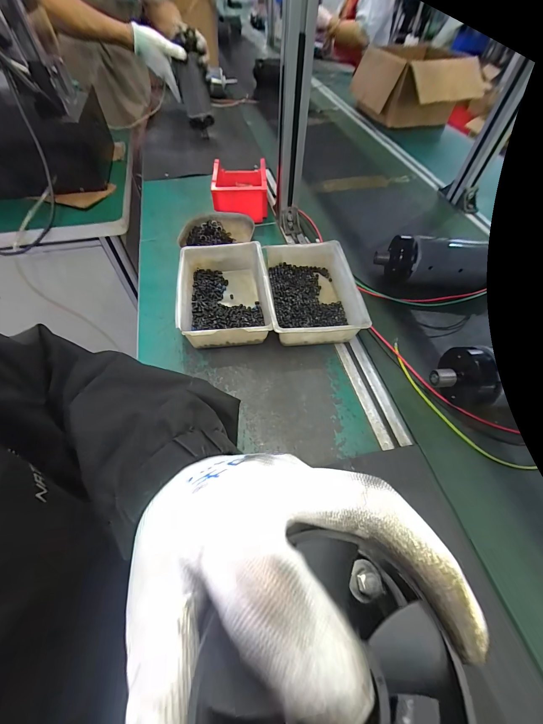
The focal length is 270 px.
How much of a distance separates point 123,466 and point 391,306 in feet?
1.51

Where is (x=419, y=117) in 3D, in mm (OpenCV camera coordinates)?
(459, -757, 848)

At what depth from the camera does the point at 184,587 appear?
0.325 ft

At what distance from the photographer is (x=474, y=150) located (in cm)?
58.4

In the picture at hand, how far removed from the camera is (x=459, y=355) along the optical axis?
1.160 feet

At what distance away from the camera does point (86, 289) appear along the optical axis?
26.66 inches

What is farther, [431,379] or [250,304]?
[250,304]

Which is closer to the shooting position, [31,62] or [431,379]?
[431,379]

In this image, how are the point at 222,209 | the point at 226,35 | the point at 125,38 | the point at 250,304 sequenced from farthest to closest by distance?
the point at 226,35 → the point at 125,38 → the point at 222,209 → the point at 250,304

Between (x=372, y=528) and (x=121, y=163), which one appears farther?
(x=121, y=163)

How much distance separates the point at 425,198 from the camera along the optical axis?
0.67m

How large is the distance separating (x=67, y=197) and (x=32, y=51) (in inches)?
8.99

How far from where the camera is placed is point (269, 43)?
1.42 metres

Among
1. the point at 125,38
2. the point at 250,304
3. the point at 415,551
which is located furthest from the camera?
the point at 125,38

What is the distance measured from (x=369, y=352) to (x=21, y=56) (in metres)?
0.82

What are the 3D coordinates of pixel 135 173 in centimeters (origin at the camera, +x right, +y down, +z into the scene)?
(-49.6, -68.8, 99.6)

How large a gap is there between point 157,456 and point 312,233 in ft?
1.86

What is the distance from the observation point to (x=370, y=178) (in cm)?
72.9

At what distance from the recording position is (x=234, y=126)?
38.07 inches

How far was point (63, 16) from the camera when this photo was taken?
2.130 feet

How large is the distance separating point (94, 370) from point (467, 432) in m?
0.44

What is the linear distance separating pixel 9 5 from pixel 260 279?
60.8 centimetres

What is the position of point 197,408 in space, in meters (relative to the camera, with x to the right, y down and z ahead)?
(-0.051, 0.032, 0.188)
